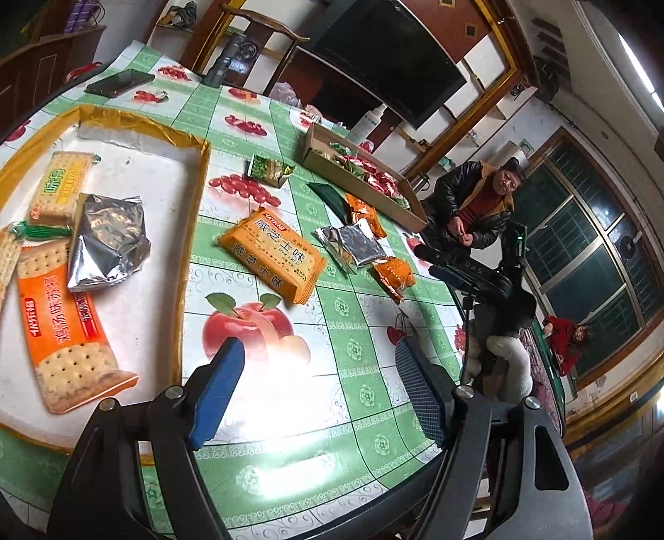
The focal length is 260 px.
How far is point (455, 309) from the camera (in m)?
0.464
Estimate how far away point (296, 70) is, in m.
1.277
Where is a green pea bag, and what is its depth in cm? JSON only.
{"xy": [270, 168], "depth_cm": 32.0}
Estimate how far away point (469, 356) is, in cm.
25.4
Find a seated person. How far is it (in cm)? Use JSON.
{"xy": [477, 204], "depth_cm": 145.7}
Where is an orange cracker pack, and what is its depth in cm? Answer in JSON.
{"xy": [272, 253], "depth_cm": 23.1}
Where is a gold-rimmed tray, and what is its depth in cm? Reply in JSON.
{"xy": [162, 277], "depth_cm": 16.9}
